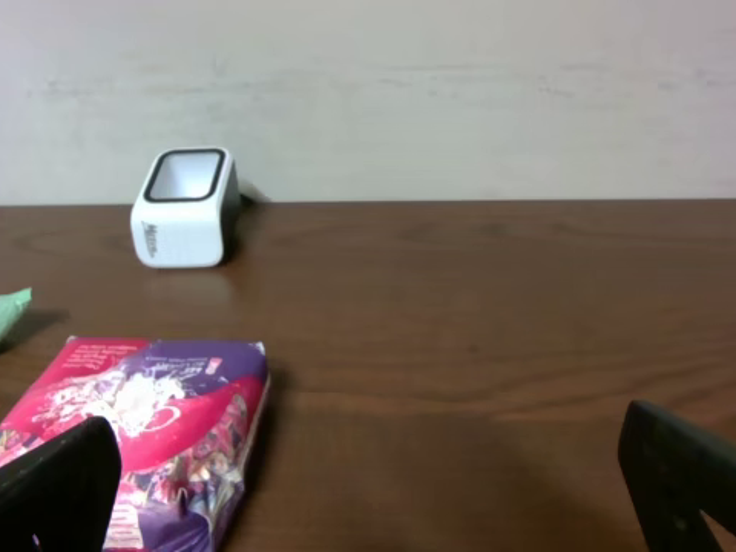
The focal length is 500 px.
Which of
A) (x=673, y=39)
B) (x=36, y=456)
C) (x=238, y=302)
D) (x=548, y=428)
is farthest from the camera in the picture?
(x=673, y=39)

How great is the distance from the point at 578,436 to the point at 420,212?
0.335m

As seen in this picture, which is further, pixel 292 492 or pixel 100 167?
pixel 100 167

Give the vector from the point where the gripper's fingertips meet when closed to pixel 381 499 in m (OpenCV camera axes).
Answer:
(0.009, 0.086, 0.174)

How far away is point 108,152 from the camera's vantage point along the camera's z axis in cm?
61.0

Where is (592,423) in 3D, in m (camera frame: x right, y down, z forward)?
(0.138, 0.091, 0.307)

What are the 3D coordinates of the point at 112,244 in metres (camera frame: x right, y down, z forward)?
(-0.281, -0.035, 0.541)

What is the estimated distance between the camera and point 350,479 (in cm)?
27.9

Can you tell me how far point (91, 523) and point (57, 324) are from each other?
0.396 m

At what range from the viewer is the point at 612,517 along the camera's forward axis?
25.4 cm

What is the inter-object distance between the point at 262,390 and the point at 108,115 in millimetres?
463

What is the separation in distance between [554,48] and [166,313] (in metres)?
0.464

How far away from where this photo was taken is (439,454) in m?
0.292

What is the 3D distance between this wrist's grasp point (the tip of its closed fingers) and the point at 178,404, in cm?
18.3

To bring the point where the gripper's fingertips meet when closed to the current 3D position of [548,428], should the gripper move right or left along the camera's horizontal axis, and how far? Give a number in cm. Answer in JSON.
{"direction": "right", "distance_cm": 11.2}

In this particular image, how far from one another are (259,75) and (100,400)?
16.30 inches

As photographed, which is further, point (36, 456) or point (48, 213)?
point (48, 213)

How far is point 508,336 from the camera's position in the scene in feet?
1.250

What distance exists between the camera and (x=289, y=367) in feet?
1.185

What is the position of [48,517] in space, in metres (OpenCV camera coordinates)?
(-0.049, 0.037, 0.074)

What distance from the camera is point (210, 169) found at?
0.504 meters

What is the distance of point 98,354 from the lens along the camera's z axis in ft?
0.958

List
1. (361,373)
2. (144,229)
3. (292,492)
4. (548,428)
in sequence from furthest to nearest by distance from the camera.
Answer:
(144,229), (361,373), (548,428), (292,492)

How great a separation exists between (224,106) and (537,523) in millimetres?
517

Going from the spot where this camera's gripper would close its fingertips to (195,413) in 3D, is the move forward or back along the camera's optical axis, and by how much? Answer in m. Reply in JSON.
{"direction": "forward", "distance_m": 0.152}

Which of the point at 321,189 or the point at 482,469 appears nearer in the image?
the point at 482,469

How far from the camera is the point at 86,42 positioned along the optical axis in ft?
1.786
